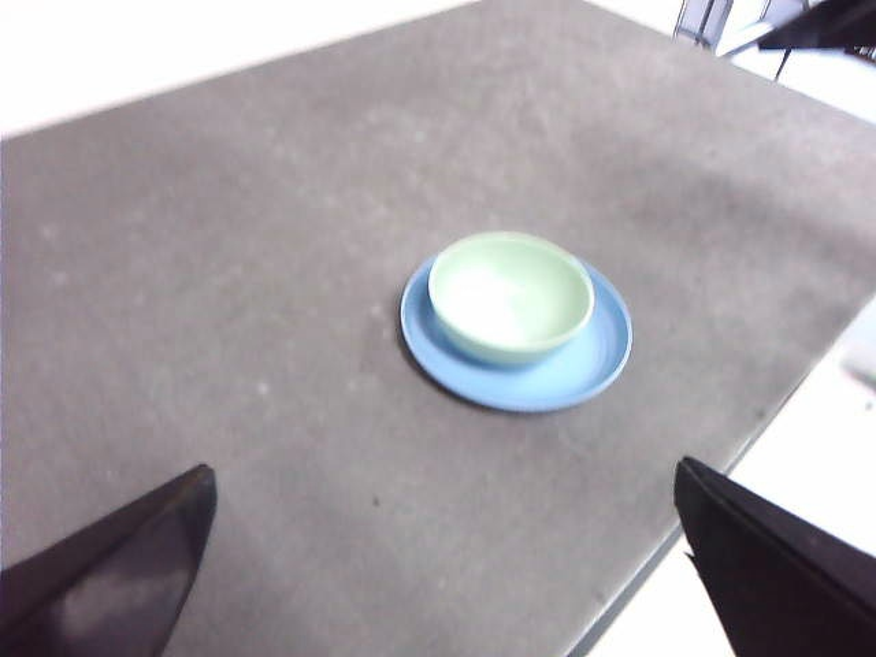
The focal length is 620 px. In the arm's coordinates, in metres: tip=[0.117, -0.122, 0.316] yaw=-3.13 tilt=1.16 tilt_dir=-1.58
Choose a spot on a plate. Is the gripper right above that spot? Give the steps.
Plate: at (548, 385)
Going straight down, the gripper lands: below the image
Error right in the image ≈ 0.094 m
Error up in the image ≈ 0.265 m
Image right, in the arm's axes = (cos(yaw), sin(yaw)) = (cos(-3.13), sin(-3.13)) = (-1.000, -0.012)
Image up, in the arm's axes = (-sin(yaw), cos(yaw)) = (0.012, -1.000)
Move = error right × image right + error up × image up = 0.094 × (-1.000, -0.012) + 0.265 × (0.012, -1.000) = (-0.091, -0.266) m
Target = tip + move = (0.117, -0.122) + (-0.091, -0.266) = (0.026, -0.388) m
Distance to move = √((-0.091)² + (-0.266)²) = 0.281 m
Lined up (within 0.02 m)? 0.281 ≥ 0.02, so no
